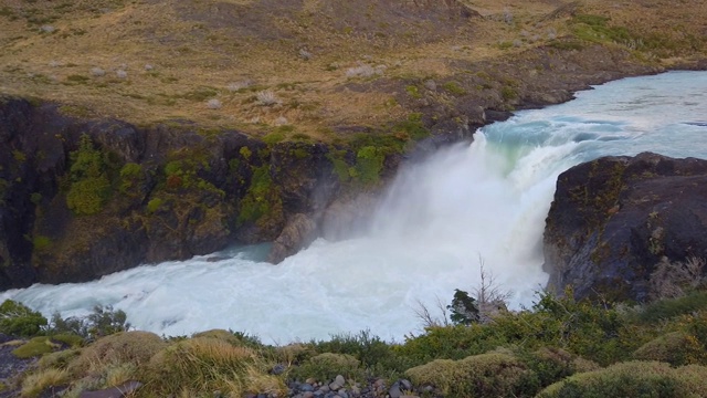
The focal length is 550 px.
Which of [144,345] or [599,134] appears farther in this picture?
[599,134]

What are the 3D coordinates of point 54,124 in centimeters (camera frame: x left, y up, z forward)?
(1186, 296, 2170)

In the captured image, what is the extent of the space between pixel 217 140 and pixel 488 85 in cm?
1638

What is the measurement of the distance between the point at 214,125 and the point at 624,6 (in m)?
44.8

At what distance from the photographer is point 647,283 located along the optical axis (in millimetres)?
12664

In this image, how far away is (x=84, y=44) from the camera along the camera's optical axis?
3894 centimetres

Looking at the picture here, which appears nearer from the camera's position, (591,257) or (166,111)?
(591,257)

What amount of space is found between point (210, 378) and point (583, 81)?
1396 inches

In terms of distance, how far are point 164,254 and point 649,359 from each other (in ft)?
58.2

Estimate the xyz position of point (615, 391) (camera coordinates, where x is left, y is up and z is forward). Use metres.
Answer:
(-2.72, -2.00, 5.67)

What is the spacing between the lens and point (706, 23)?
154ft

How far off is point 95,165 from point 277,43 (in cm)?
2308

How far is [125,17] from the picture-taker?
43.2m

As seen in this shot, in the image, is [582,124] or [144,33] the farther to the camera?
[144,33]

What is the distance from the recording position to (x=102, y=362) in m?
8.50

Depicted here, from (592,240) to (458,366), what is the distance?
9.64 m

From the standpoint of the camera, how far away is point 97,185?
21156 mm

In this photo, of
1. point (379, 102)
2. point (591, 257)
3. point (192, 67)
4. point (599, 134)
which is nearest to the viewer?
point (591, 257)

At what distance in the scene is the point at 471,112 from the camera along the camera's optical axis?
90.2 ft

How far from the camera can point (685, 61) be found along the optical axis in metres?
41.0

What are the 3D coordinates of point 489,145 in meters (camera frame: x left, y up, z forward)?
(-6.09, 2.39, 24.39)

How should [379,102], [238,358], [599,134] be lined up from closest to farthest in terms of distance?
1. [238,358]
2. [599,134]
3. [379,102]

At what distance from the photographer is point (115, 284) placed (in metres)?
19.6
